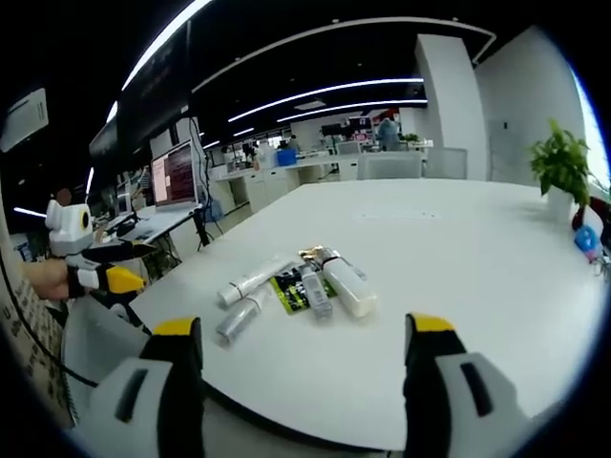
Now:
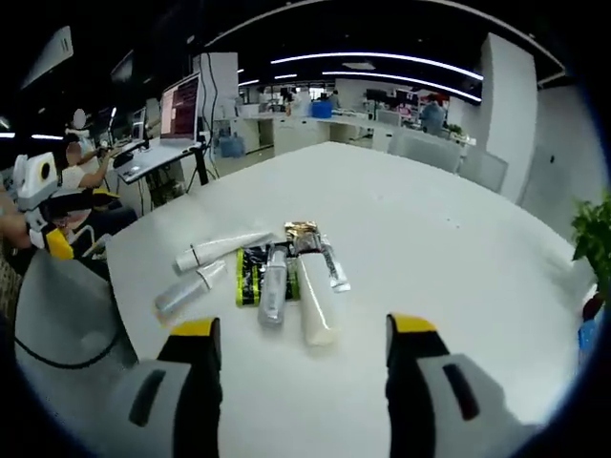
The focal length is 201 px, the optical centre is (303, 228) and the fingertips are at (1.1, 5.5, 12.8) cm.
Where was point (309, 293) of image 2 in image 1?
[343, 283]
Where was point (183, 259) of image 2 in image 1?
[227, 294]
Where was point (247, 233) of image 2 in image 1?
[272, 265]
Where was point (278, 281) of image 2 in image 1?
[316, 283]
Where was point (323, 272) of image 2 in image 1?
[346, 269]
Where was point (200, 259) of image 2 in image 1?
[242, 291]
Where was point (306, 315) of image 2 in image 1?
[346, 300]
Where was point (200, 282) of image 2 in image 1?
[251, 306]
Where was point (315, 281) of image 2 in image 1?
[342, 276]
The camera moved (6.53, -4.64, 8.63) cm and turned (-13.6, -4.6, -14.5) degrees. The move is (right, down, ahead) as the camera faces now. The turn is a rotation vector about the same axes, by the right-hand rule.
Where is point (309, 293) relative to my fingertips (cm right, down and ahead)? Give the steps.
In image 1: (343, 283)
Lens distortion: small
With the camera's turn undone = (343, 283) rotated by (13.6, 4.6, 14.5) degrees = (349, 245)
Disparity in y = 245 - 293 = -48 px
Pixels from centre = 245 - 228 = 17 px
Depth = (focal length · move down - pixels from centre · move ahead) / disparity = (201 · (-4.64) - 17 · 8.63) / (-48) = (-932.64 - 146.71) / (-48) = -1079.35 / (-48) = 22.5 cm
Right of the camera ≈ 0.8 cm
Down from the camera ≈ 7.6 cm
Offset = (right, down, depth) - fingertips = (0.8, 7.6, 22.5) - (1.1, 5.5, 12.8) = (-0.3, 2.1, 9.7) cm
If I closed now, would that point be between the fingertips? no
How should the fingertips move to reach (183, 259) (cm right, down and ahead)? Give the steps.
In image 1: (227, 294)
Lens distortion: too large to triangulate
Depth ≈ 27.7 cm
Right of the camera ≈ -19.0 cm
Down from the camera ≈ 4.9 cm
Offset = (right, down, depth) - fingertips = (-19.0, 4.9, 27.7) - (1.1, 5.5, 12.8) = (-20.1, -0.6, 14.9) cm
If I closed now, would that point be between the fingertips? no
